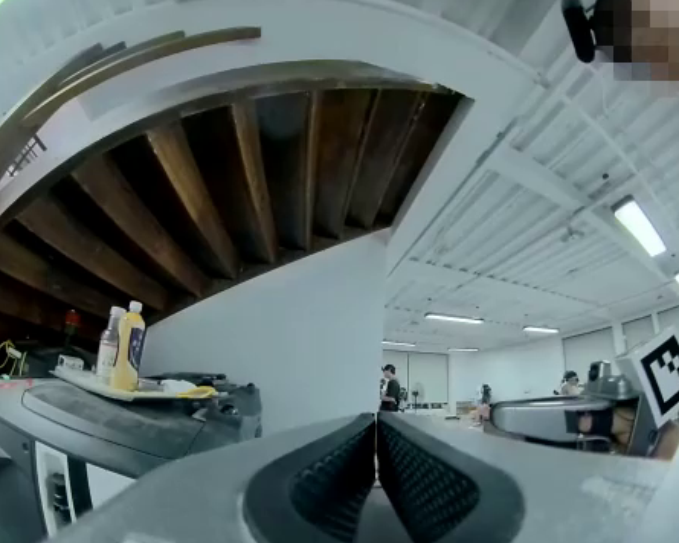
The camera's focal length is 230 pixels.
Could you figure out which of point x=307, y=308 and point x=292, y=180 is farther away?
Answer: Point x=307, y=308.
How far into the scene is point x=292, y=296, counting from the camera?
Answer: 1.71 metres.
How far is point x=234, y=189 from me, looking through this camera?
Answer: 1.04 metres.
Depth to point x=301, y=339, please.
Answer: 1.62 metres.
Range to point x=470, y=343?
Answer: 4.47 metres.
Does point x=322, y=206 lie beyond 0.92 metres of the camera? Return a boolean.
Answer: True
